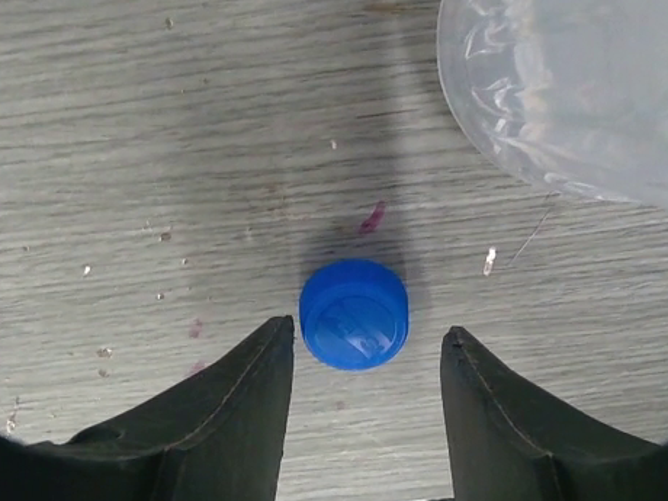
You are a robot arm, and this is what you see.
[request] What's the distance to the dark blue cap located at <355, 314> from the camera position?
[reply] 5.7in
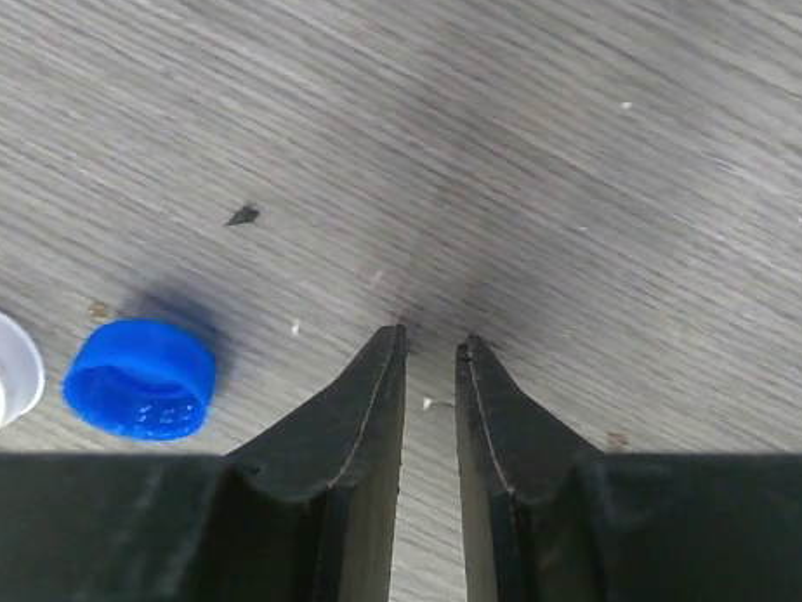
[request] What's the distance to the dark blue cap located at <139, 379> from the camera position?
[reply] 5.9in
